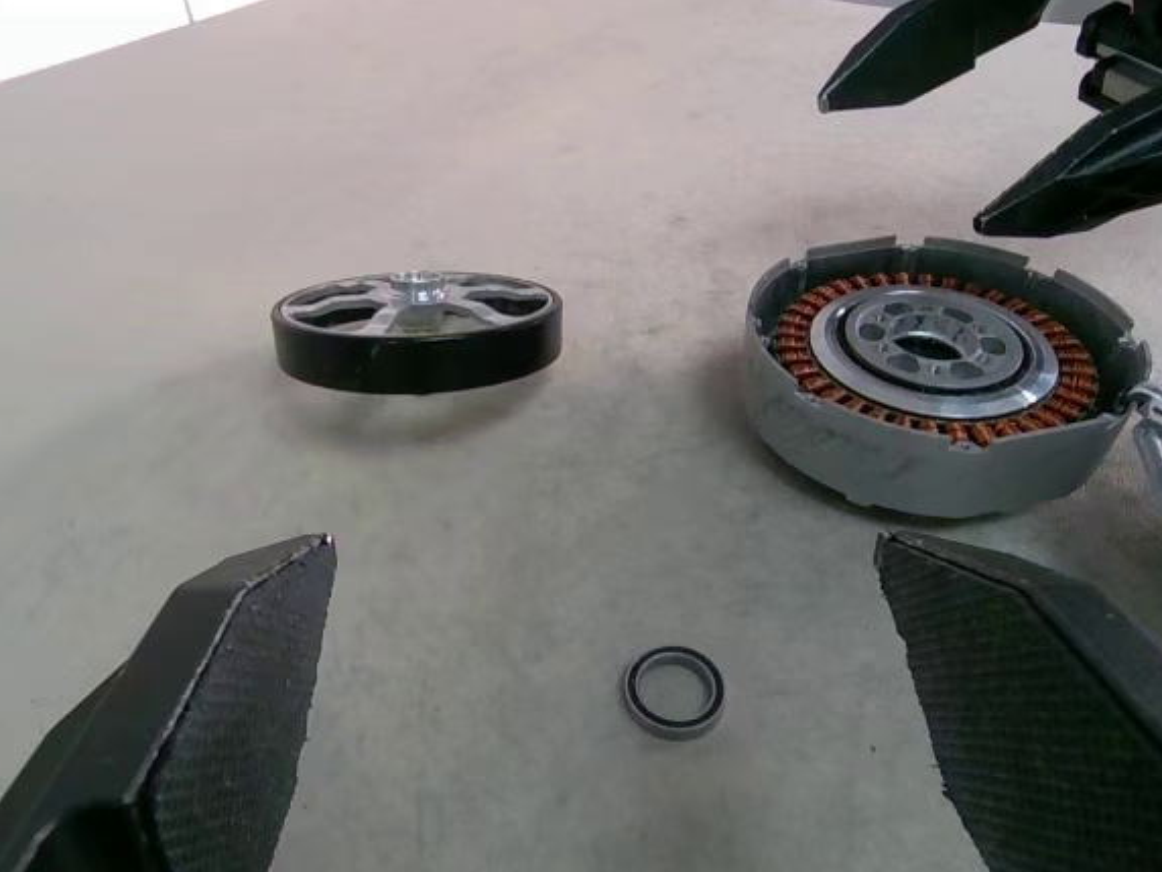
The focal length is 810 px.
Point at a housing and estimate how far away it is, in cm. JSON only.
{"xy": [937, 370], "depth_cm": 19.4}
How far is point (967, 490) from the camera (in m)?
0.177
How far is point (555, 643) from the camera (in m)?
0.171
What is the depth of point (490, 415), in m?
0.232
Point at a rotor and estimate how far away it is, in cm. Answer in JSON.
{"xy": [417, 334], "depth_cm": 20.0}
